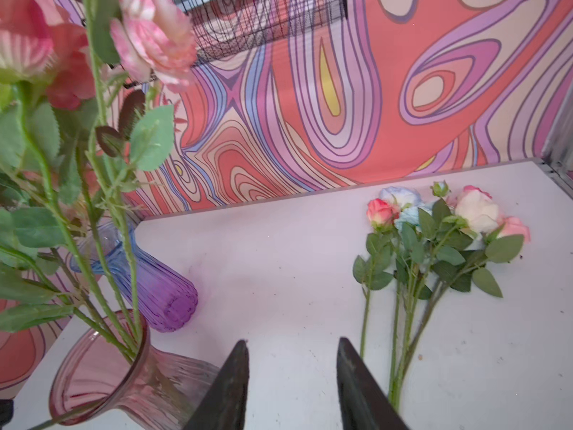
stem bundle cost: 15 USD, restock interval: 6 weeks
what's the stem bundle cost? The stem bundle costs 15 USD.
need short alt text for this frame Artificial-looking flowers and tinted vases on a white table in front of a swirly, colorful backdrop.
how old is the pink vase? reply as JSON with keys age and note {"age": null, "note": "can't tell the vase's age from a photo"}
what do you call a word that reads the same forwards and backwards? It's called a palindrome.
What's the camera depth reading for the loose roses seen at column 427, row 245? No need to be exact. About 42 centimeters.
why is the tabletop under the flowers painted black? It isn't black, the tabletop is white.
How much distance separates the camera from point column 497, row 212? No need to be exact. That's 39 centimeters.
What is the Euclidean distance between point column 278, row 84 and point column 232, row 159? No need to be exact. Roughly 23 centimeters in a straight line.
